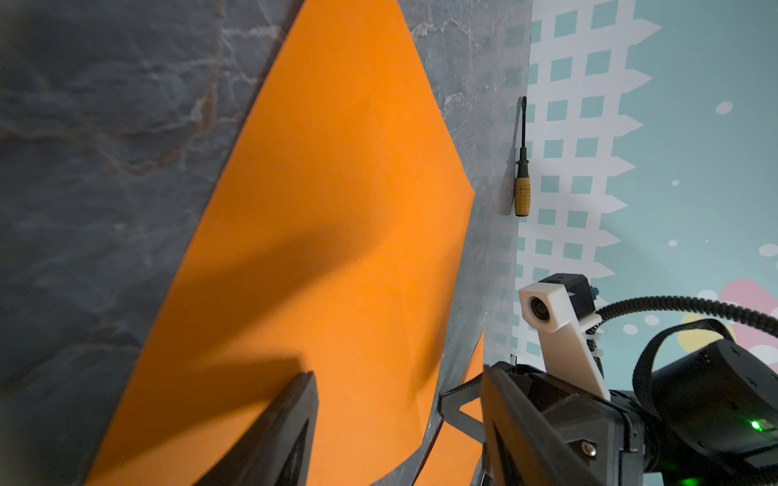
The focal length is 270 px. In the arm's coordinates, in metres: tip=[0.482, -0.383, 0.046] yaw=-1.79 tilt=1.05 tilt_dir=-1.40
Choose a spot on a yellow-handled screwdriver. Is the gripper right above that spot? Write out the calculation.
Yellow-handled screwdriver: at (522, 195)
Going straight down, the gripper lands at: (335, 364)
Error right in the image: about 0.379 m
Error up in the image: about 0.065 m
Image right, in the arm's axes = (cos(yaw), sin(yaw)) = (cos(-1.79), sin(-1.79)) = (-0.217, -0.976)
Image up, in the arm's axes = (-sin(yaw), cos(yaw)) = (0.976, -0.217)
Move = error right * image right + error up * image up = 0.379 * (-0.217, -0.976) + 0.065 * (0.976, -0.217) = (-0.019, -0.384) m
Target = tip + move = (0.482, -0.383) + (-0.019, -0.384) = (0.463, -0.767) m
Length of the move = sqrt((-0.019)^2 + (-0.384)^2) = 0.384 m
Lined up (within 0.02 m)? 0.384 >= 0.02, so no
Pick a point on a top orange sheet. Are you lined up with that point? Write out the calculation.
Top orange sheet: at (317, 276)
Going straight down, the gripper lands at: (335, 364)
Error right in the image: about -0.009 m
Error up in the image: about 0.036 m
Image right, in the arm's axes = (cos(yaw), sin(yaw)) = (cos(-1.79), sin(-1.79)) = (-0.217, -0.976)
Image up, in the arm's axes = (-sin(yaw), cos(yaw)) = (0.976, -0.217)
Move = error right * image right + error up * image up = -0.009 * (-0.217, -0.976) + 0.036 * (0.976, -0.217) = (0.037, 0.001) m
Target = tip + move = (0.482, -0.383) + (0.037, 0.001) = (0.519, -0.382) m
Length of the move = sqrt(0.037^2 + 0.001^2) = 0.037 m
Lined up (within 0.02 m)? 0.037 >= 0.02, so no
